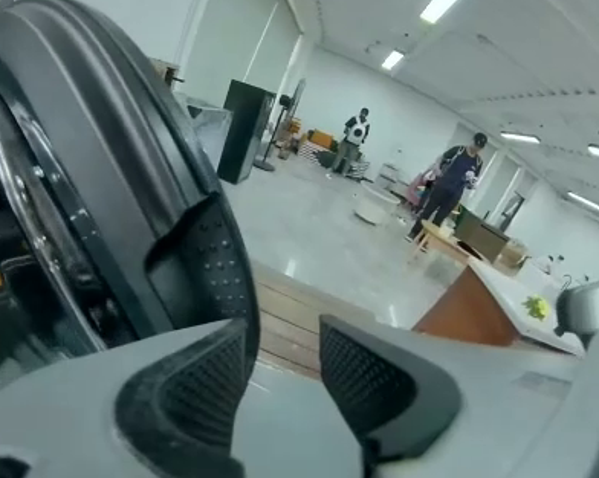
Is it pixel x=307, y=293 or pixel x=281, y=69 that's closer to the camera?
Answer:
Pixel x=307, y=293 is in front.
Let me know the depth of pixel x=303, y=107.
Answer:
The depth is 4.89 m.
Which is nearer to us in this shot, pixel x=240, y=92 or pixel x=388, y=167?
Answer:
Pixel x=240, y=92 sits closer.
